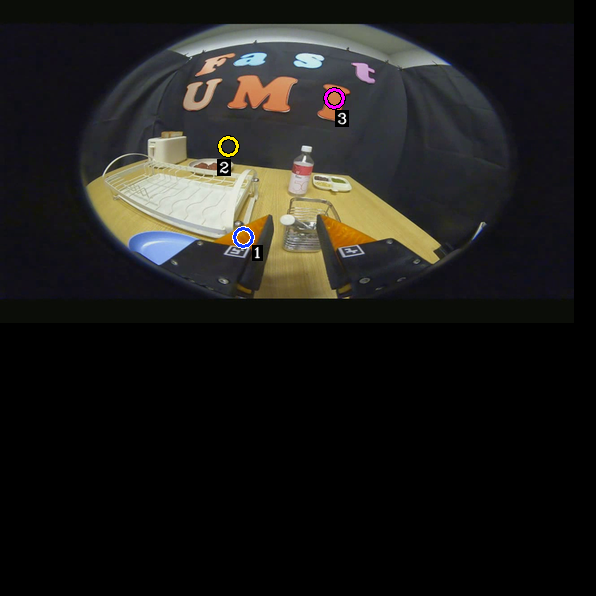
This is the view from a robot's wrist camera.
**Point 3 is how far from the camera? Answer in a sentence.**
That's 531 mm.

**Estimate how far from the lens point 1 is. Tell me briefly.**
Depth: 92 mm.

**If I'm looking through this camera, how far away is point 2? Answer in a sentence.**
The depth is 587 mm.

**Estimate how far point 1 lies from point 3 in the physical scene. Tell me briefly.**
Looks like 813 mm.

